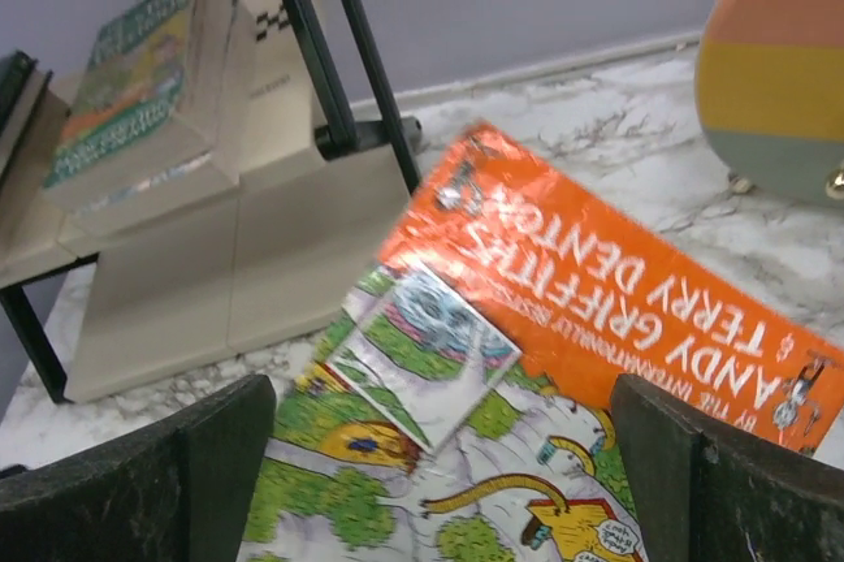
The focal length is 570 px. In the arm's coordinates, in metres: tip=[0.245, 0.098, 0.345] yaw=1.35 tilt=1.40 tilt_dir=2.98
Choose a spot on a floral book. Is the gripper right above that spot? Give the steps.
Floral book: at (442, 513)
Spot straight below the gripper: (439, 387)
Gap right in the picture: about -0.006 m
Gap up in the picture: about -0.029 m
Picture right, in the arm's axes = (cos(yaw), sin(yaw)) = (cos(1.35), sin(1.35)) = (0.219, 0.976)
Picture up, in the arm's axes = (-sin(yaw), cos(yaw)) = (-0.976, 0.219)
Move = gap right * picture right + gap up * picture up = -0.006 * (0.219, 0.976) + (-0.029) * (-0.976, 0.219) = (0.027, -0.012) m
Goal = tip + move = (0.245, 0.098) + (0.027, -0.012) = (0.272, 0.086) m
Length of the move = sqrt(0.027^2 + (-0.012)^2) = 0.030 m
Lined up (within 0.02 m)? 0.030 >= 0.02, so no
